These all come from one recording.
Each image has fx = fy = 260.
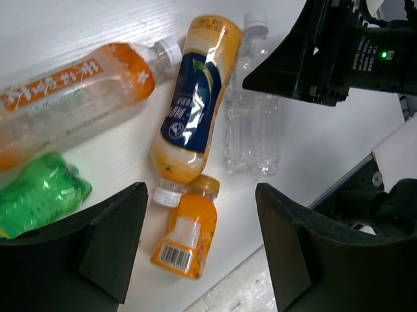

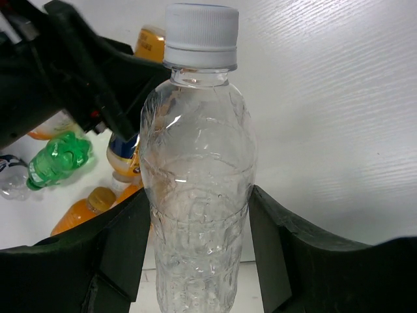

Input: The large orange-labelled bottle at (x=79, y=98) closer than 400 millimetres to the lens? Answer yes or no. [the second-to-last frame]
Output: yes
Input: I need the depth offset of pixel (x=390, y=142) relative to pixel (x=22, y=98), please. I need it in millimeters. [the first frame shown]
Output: 302
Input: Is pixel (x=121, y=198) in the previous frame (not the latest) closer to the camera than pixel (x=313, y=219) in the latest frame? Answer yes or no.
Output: yes
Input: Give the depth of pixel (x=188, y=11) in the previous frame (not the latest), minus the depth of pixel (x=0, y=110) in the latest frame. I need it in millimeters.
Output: 156
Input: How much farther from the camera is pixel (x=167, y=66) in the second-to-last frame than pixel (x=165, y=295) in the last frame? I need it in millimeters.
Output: 111
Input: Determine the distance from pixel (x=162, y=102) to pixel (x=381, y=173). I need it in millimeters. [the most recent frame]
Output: 248
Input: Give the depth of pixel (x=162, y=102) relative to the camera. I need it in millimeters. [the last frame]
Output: 118
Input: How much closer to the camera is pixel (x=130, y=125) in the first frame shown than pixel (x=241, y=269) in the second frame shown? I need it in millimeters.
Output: 60
